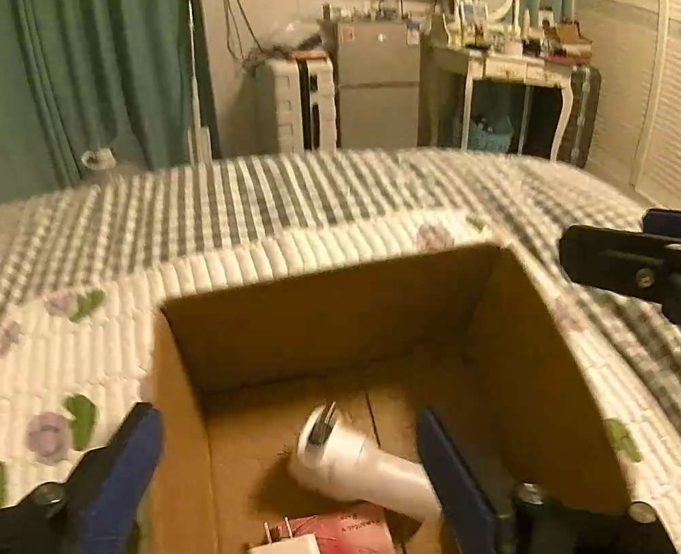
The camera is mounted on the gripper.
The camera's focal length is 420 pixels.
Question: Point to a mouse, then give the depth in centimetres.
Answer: Not in the image.

Question: Where in the image do you see a cardboard box, and how far from the camera (in centimetres)?
Answer: x=542, y=380, 23 cm

Question: From where this photo was taken, how far away is the spot at x=450, y=37 (centimetres)? Round it.
Answer: 181 cm.

